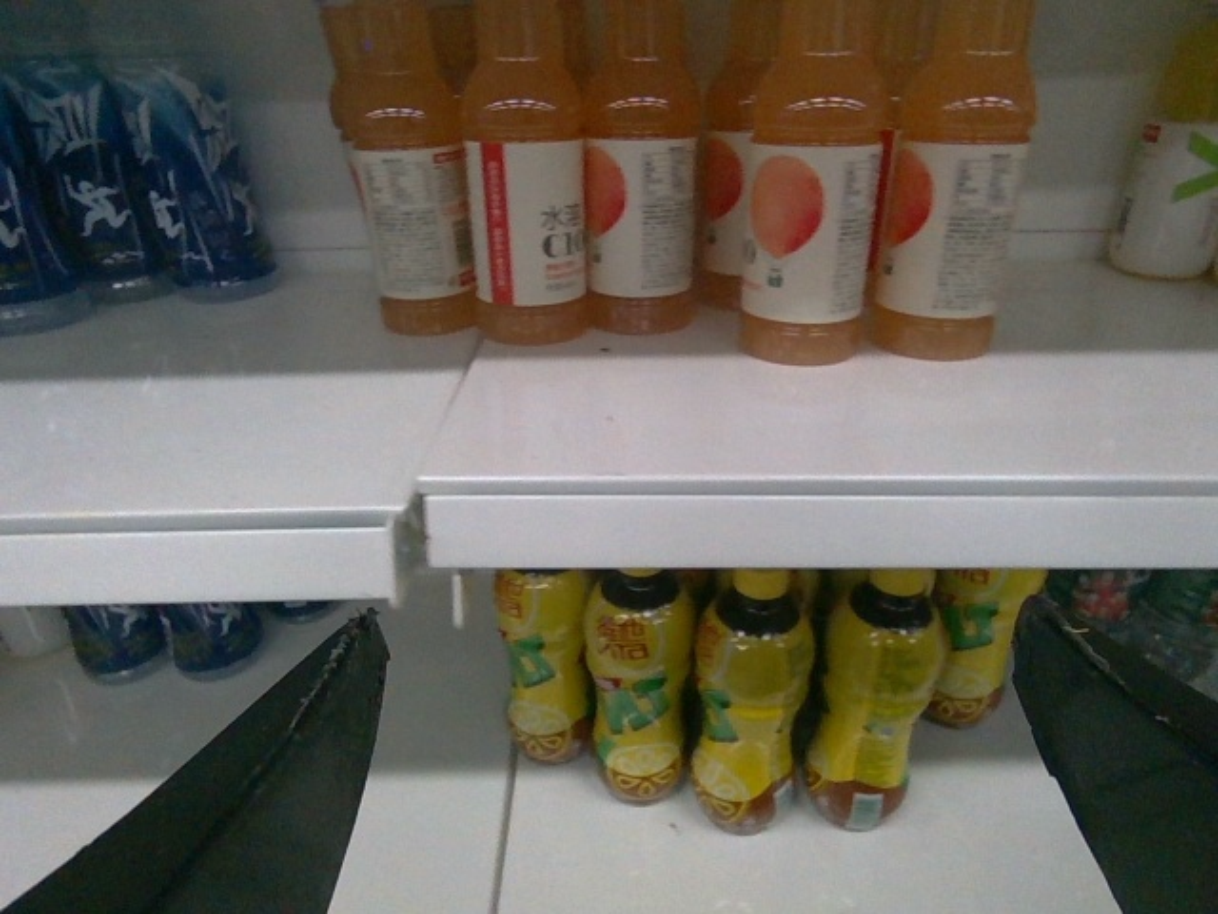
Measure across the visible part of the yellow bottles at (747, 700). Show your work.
Actual size ≈ 5.8 cm
Edge pixels: (699, 699), (802, 703)
Size in pixels = √((802 − 699)² + (703 − 699)²) = 103 px
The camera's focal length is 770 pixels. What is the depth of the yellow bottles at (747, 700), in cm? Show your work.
Distance = focal length × actual size ÷ size in pixels = 770 × 5.8 ÷ 103 = 43.4 cm
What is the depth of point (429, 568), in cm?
31.0
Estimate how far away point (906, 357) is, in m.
0.401
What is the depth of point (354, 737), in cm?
8.9
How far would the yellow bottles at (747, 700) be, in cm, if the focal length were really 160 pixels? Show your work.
Distance = focal length × actual size ÷ size in pixels = 160 × 5.8 ÷ 103 = 9.0 cm
